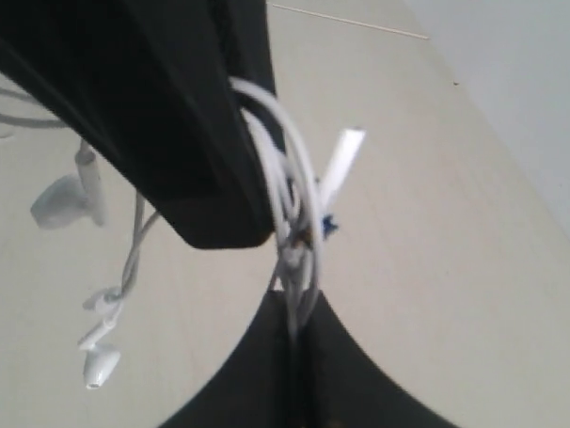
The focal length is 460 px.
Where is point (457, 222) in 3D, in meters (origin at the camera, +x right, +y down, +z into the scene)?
(0.199, 0.010, 0.538)

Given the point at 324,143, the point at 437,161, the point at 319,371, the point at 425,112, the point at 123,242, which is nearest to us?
the point at 319,371

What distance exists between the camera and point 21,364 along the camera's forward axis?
0.30 meters

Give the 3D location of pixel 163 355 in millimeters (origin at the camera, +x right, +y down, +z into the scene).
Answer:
(-86, 99, 332)

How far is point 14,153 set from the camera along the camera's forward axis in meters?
0.38

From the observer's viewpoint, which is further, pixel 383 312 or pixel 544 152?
pixel 544 152

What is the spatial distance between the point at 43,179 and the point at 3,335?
12.9 cm

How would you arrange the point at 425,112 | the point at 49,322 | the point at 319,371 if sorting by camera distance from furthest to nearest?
the point at 425,112, the point at 49,322, the point at 319,371

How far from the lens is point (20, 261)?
33.3 cm

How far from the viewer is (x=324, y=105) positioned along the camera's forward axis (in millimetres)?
575

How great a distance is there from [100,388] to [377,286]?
0.25 m

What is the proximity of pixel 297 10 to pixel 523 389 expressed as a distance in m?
0.57

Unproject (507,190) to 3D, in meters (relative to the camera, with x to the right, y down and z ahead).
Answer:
(0.294, -0.031, 0.615)

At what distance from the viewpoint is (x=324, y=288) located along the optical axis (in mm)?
414

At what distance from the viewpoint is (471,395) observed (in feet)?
1.33

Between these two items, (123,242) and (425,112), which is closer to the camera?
(123,242)

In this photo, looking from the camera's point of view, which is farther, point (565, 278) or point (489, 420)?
point (565, 278)

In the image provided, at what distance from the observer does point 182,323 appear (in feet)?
1.15

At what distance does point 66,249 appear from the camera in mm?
349

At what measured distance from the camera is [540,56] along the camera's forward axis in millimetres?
630

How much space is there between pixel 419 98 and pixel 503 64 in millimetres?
137

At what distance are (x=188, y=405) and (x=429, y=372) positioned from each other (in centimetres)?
37.5

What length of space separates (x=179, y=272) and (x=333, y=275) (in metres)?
0.14
